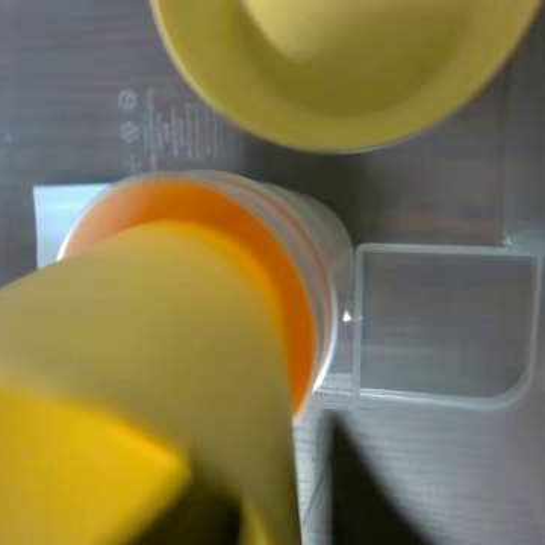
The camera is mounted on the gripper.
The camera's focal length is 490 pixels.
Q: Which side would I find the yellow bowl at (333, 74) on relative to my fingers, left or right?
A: right
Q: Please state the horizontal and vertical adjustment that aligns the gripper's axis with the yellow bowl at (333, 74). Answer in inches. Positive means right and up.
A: 0.7, 2.4
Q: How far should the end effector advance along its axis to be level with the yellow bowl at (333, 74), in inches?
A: 5.2
